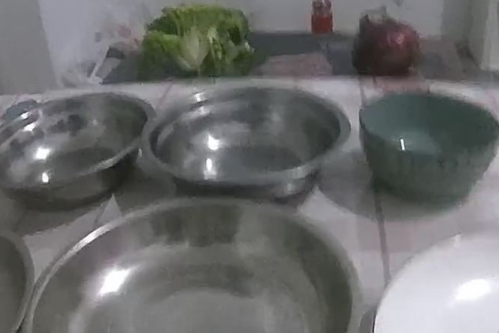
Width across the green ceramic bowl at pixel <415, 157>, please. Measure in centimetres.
I'd say 10.3 centimetres.
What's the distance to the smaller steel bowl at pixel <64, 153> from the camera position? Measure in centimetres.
The camera is 48.8 centimetres from the smaller steel bowl at pixel <64, 153>.
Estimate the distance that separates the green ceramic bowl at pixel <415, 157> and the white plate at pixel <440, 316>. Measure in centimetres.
It comes to 13.2 centimetres.
